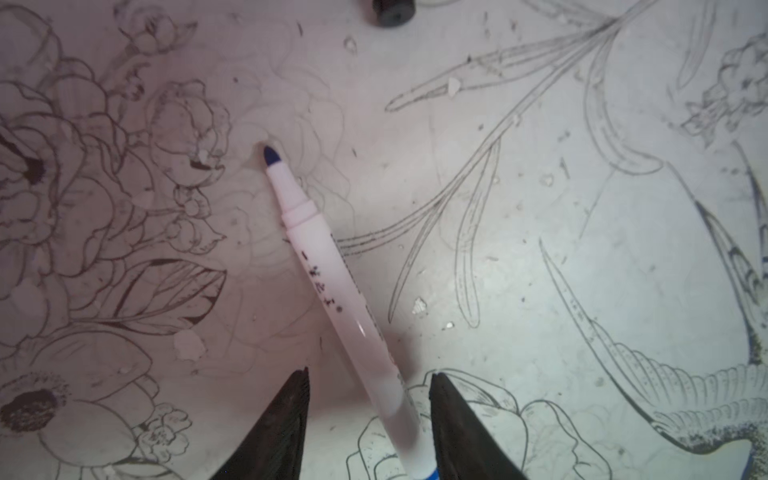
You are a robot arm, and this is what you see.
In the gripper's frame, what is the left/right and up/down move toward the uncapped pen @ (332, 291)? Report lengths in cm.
left: 1.4, then up: 2.9

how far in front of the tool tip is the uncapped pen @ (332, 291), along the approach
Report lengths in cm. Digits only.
1.4

